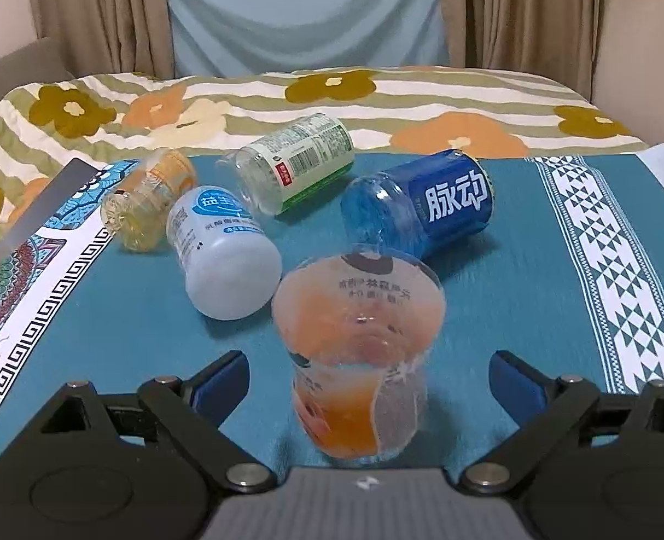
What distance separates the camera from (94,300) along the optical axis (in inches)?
11.18

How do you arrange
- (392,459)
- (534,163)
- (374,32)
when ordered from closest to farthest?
(392,459)
(534,163)
(374,32)

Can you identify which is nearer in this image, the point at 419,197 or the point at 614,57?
the point at 419,197

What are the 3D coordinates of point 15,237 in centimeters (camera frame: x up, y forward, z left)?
(5.0, 53.7, 54.1)

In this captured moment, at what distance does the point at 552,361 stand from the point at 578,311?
4.6cm

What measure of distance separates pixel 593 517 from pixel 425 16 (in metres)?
1.644

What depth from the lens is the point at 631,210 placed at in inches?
11.39

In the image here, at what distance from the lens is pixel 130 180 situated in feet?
0.978

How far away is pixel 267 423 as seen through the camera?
199 millimetres

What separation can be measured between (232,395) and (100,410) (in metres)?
0.051

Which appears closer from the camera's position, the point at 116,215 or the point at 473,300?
the point at 473,300

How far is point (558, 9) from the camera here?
3.498 feet

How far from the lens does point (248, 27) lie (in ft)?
4.597

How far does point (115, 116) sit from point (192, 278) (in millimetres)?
1245

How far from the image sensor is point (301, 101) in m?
1.015

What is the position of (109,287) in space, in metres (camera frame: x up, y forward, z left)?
(-0.015, 0.294, 0.180)

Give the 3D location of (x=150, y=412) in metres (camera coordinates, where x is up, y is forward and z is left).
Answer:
(-0.031, 0.079, 0.040)

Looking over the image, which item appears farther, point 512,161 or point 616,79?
point 616,79

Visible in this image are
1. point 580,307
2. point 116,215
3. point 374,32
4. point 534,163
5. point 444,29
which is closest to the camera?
point 580,307

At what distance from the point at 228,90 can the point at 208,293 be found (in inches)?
42.45

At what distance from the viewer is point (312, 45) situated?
1.434m

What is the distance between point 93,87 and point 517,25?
1.566 meters

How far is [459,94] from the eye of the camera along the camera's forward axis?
0.964 metres
